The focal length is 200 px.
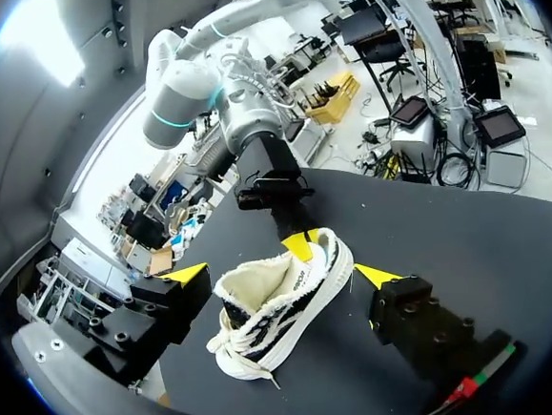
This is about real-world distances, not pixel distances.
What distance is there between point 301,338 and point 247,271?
0.120m

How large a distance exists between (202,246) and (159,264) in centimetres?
97.0

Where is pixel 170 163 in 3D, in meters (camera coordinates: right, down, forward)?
(-2.456, -0.982, 4.130)

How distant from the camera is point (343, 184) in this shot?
0.344 meters

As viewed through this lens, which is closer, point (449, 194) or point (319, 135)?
point (449, 194)

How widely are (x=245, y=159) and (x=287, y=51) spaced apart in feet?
20.911

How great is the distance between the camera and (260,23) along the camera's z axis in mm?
4065

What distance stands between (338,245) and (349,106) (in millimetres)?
2410

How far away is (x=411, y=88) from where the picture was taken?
4.863ft

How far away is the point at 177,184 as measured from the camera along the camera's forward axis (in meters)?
4.214

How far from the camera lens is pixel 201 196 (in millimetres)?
1621

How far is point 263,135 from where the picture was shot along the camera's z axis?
0.920 ft

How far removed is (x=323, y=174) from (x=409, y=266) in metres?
0.259

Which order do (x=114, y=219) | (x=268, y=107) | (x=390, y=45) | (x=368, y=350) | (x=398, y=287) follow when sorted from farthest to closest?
(x=114, y=219) → (x=390, y=45) → (x=268, y=107) → (x=368, y=350) → (x=398, y=287)

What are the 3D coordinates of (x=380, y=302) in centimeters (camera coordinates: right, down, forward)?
(4.3, 4.1, 6.9)

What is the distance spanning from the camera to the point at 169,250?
4.763ft

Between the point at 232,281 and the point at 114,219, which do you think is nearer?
the point at 232,281

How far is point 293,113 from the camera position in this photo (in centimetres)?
209.7

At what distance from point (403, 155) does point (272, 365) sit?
3.595 feet

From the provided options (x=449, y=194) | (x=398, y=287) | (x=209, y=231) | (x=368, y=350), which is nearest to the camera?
(x=398, y=287)

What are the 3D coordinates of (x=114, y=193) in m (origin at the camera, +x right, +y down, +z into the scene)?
(-3.740, -0.265, 3.564)

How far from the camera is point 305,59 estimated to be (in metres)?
4.813

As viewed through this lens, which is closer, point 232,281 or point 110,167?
point 232,281
